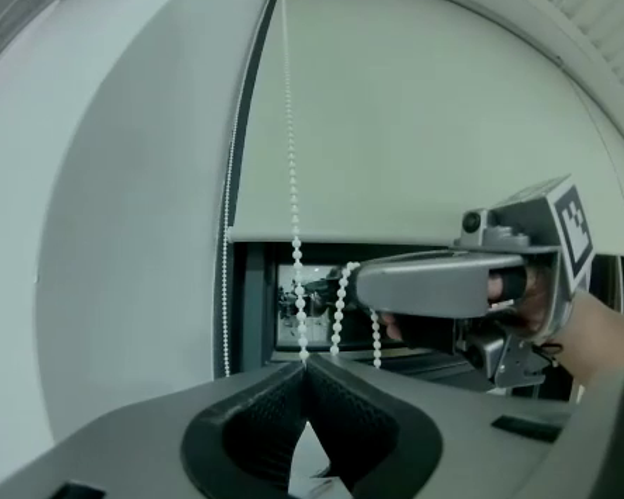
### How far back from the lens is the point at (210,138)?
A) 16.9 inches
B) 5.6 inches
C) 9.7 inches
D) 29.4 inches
C

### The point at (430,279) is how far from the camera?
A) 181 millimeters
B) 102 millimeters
B

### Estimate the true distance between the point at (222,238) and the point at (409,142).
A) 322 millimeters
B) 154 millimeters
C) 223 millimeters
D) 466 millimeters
A

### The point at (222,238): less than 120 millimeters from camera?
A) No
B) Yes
A

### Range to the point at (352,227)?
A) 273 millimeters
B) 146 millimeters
A

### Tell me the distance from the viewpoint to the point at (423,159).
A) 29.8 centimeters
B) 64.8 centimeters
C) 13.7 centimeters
A

